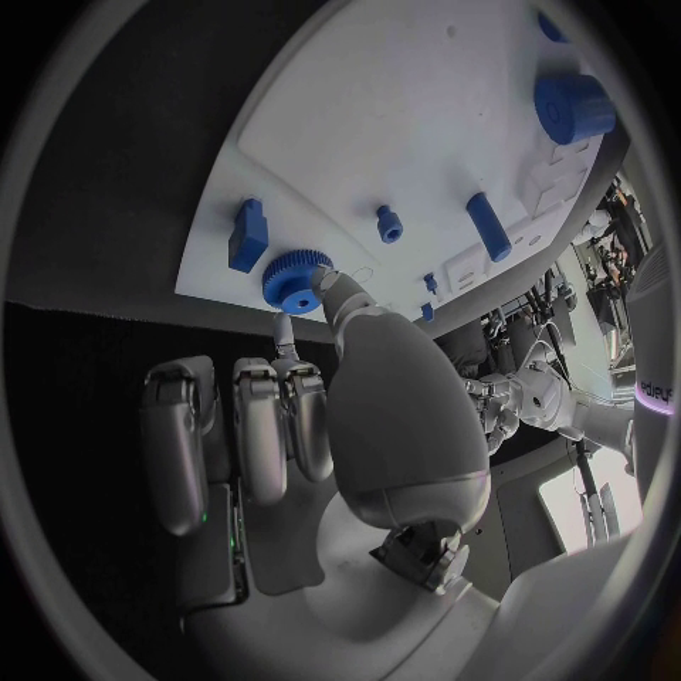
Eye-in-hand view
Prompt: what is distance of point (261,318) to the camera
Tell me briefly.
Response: 0.203 m or so.

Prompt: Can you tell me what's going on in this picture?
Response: A grey robotic hand reaches toward a blue gear on a white board where several other blue parts are laid out.

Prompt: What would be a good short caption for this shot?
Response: Robot hand reaching for a blue gear

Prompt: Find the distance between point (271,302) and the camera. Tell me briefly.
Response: I'd estimate 0.145 m.

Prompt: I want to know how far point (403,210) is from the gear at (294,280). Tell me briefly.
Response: approx 0.081 m

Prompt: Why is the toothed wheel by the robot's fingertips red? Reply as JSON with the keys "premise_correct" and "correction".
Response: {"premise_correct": false, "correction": "The toothed wheel is blue, not red."}

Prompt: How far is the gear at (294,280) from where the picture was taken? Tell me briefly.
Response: About 0.129 m from the camera.

